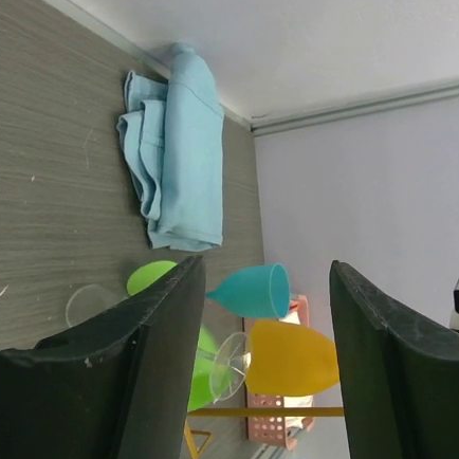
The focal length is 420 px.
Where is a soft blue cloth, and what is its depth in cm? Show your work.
Position in the image: (171, 125)
Opposite edges: (169, 245), (171, 79)
Apparent size = √((171 − 169)² + (245 − 79)²) = 166 px
Real size ≈ 25.1 cm
Distance = focal length × real size / apparent size = 420 × 25.1 / 166 = 63.5 cm
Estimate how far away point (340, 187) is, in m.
1.019
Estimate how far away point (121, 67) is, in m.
0.588
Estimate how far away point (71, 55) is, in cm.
50.2
